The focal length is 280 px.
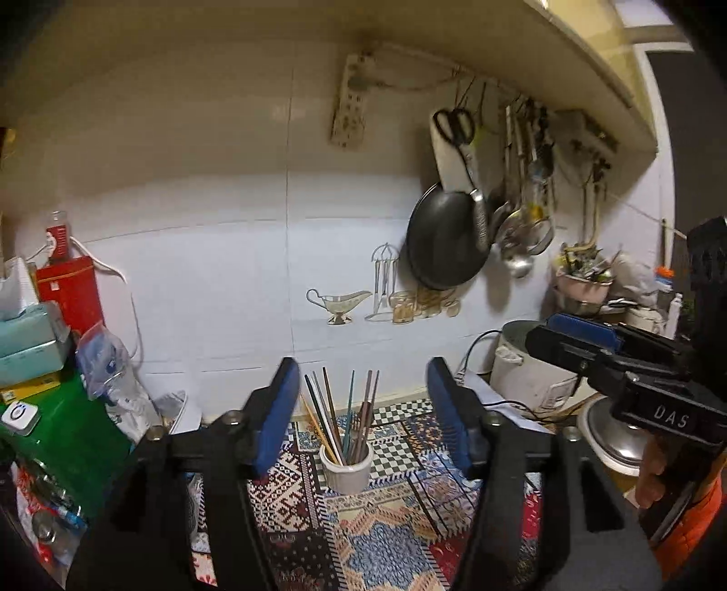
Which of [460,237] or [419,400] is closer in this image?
[460,237]

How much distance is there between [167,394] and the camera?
1.334 ft

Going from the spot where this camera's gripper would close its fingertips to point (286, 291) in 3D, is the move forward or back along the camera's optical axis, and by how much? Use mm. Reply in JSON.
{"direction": "forward", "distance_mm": 382}

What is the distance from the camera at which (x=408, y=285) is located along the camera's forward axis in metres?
0.595

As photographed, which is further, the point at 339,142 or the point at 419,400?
the point at 419,400

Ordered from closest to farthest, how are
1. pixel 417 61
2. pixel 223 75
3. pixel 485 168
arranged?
pixel 223 75, pixel 417 61, pixel 485 168

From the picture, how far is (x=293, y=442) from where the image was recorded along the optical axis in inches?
21.22

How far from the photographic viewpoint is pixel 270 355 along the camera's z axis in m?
0.535

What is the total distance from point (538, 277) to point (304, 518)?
0.869 metres

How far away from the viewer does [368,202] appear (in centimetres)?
51.4

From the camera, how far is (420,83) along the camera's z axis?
45.8 centimetres

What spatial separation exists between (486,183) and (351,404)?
0.606 metres

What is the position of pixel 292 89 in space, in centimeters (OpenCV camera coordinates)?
(-13.1, -37.3, 40.0)

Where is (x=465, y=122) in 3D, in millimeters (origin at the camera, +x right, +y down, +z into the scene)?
(197, -332, 442)

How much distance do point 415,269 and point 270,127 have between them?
38.6cm

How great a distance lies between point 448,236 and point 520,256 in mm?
235

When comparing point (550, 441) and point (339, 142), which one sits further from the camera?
point (339, 142)

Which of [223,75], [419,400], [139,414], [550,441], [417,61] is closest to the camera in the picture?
[550,441]

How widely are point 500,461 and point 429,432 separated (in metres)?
0.603

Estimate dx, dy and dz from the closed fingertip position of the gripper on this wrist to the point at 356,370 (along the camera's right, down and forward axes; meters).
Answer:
(-0.016, 0.138, 0.481)

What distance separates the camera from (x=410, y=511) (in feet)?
1.228

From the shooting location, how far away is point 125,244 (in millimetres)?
376

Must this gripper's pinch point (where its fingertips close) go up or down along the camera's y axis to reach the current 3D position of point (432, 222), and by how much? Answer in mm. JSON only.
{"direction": "up", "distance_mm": 163}

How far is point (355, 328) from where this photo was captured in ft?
1.907

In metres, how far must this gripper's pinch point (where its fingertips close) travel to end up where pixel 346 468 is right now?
0.357

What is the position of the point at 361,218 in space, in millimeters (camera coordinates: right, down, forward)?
(-4, -143, 520)

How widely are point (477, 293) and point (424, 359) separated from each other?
0.213 metres
